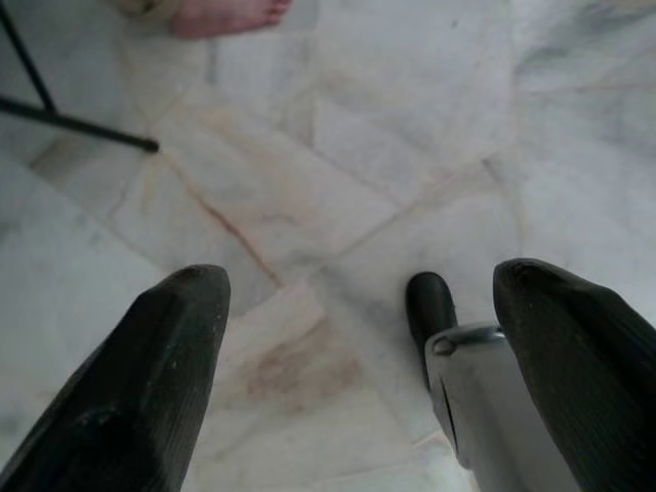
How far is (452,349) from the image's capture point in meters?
0.318

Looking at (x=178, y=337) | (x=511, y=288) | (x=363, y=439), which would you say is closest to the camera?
(x=178, y=337)

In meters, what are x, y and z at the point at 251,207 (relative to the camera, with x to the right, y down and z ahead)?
(-0.133, -0.060, 0.698)

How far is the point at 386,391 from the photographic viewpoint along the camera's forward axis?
628 mm

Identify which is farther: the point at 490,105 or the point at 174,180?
the point at 174,180

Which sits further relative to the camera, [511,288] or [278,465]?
[278,465]

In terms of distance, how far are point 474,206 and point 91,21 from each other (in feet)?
2.792

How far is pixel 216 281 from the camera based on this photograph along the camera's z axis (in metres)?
0.092

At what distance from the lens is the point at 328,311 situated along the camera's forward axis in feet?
2.145

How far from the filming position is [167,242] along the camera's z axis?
0.723 metres

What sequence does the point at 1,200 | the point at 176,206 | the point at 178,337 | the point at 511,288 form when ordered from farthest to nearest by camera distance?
the point at 1,200
the point at 176,206
the point at 511,288
the point at 178,337

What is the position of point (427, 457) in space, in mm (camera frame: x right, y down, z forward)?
(143, 316, 609)

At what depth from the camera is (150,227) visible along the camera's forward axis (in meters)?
0.741

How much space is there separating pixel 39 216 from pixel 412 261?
741 millimetres

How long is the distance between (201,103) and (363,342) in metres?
0.520

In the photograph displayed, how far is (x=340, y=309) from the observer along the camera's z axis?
2.137 feet

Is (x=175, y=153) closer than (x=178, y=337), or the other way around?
(x=178, y=337)

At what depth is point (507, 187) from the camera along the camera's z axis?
63.5 centimetres

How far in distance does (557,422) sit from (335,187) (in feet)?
2.015

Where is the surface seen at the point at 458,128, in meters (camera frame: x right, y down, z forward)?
(0.202, -0.182, 0.658)

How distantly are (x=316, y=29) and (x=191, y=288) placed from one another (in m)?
0.748

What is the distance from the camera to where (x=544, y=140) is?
636 millimetres

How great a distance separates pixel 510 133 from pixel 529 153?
41 millimetres
